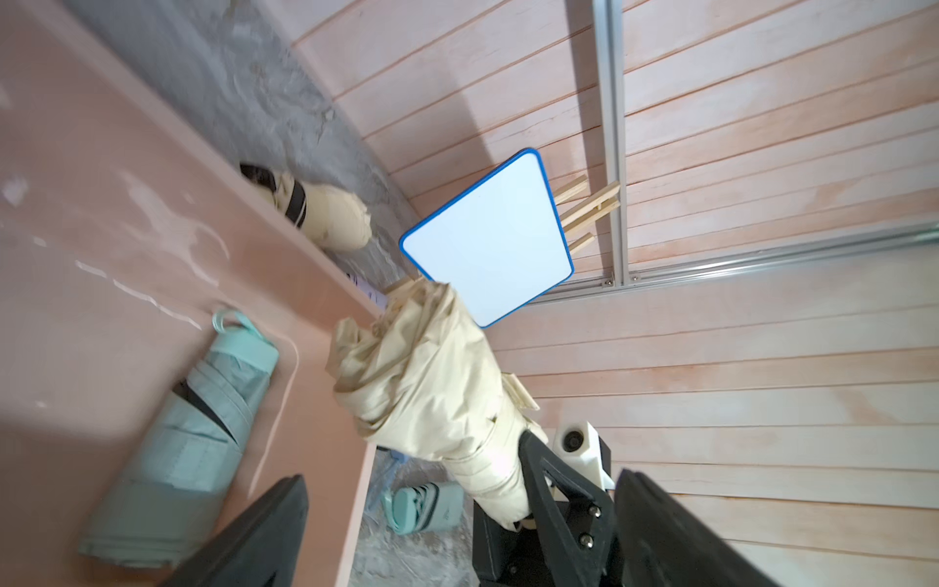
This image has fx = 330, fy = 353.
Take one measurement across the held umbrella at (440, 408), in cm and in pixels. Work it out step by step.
Real size ~ 13.8 cm
Opposite edges: (378, 319), (520, 521)
Size in pixels = sqrt((520 - 378)**2 + (521 - 319)**2) = 247 px
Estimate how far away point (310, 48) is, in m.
0.440
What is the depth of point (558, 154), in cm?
56.7
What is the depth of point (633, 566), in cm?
8.5
